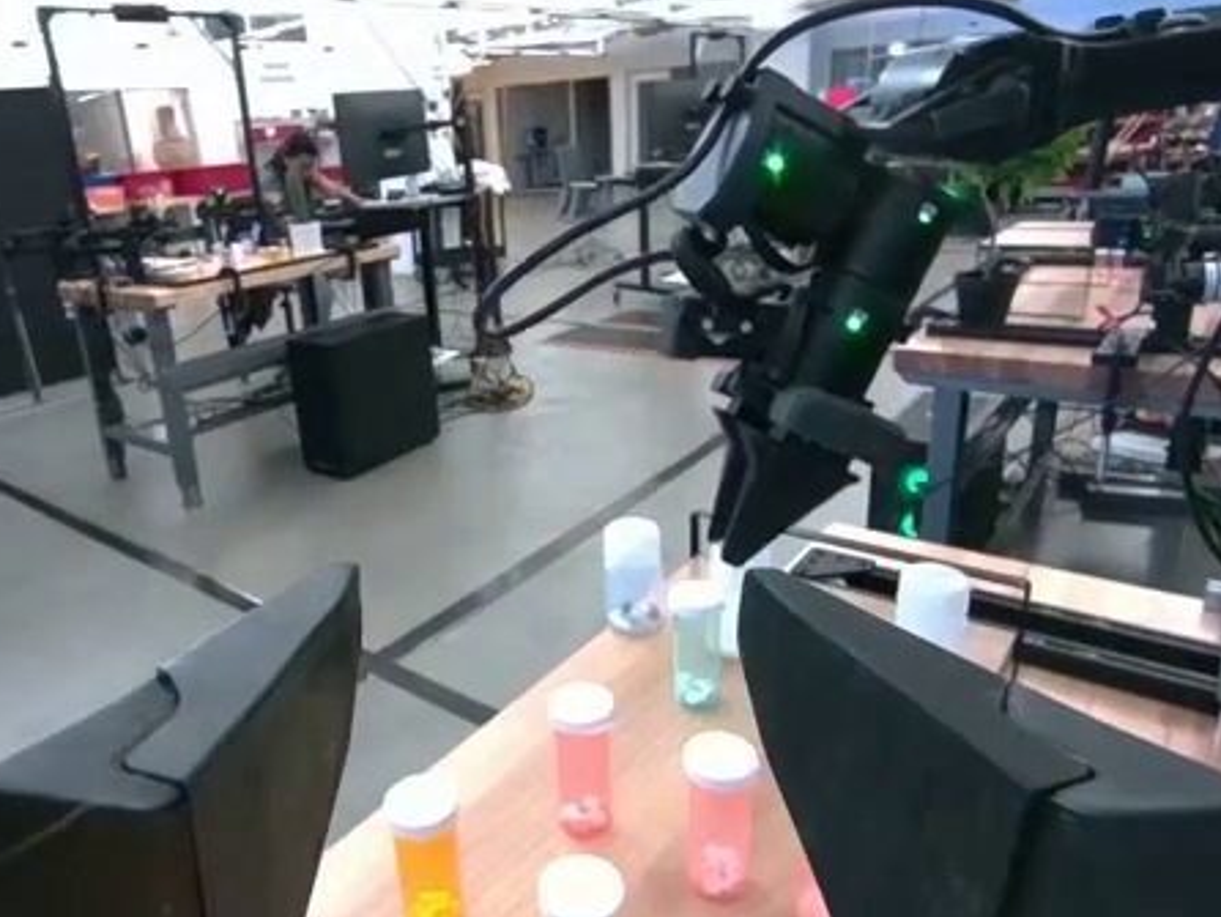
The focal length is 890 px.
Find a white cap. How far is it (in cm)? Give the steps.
Position in the image: (581, 888)
Opposite edges: (537, 896), (622, 896)
Size in the image = 622 - 537 = 85 px
Real size: about 2.6 cm
Distance = focal length * real size / size in the image = 890 * 2.6 / 85 = 27.2 cm
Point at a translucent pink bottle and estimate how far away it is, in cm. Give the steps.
Position in the image: (581, 704)
Opposite edges: (580, 682), (580, 838)
Size in the image = 838 - 682 = 156 px
Real size: about 6.8 cm
Distance = focal length * real size / size in the image = 890 * 6.8 / 156 = 38.8 cm
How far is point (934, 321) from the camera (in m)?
1.779
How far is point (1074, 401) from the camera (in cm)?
149.9
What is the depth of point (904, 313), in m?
0.431
